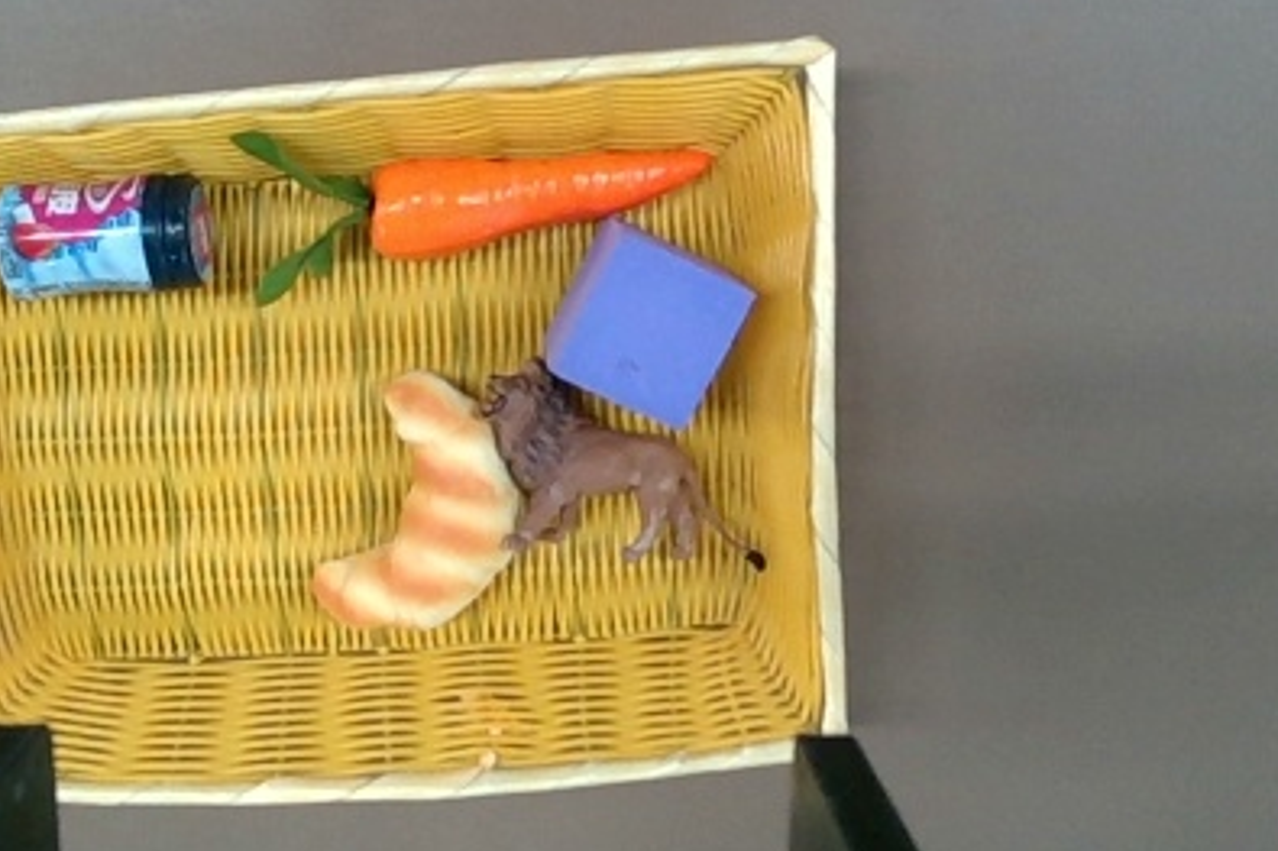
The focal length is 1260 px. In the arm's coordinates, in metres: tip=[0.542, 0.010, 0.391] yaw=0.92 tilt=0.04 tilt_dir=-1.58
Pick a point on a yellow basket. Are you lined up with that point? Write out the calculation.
Yellow basket: pixel (95, 464)
Going straight down, the gripper lands at: (515, 317)
Offset right in the image ~ -0.190 m
Offset up in the image ~ -0.064 m
Image right, in the arm's axes = (cos(yaw), sin(yaw)) = (cos(0.92), sin(0.92)) = (0.606, 0.796)
Image up, in the arm's axes = (-sin(yaw), cos(yaw)) = (-0.796, 0.606)
Move = offset right * image right + offset up * image up = -0.190 * (0.606, 0.796) + (-0.064) * (-0.796, 0.606) = (-0.064, -0.190) m
New position = tip + move = (0.542, 0.010) + (-0.064, -0.190) = (0.478, -0.180) m
Distance to move = sqrt((-0.064)**2 + (-0.190)**2) = 0.200 m
Lined up (within 0.02 m)? 0.200 >= 0.02, so no
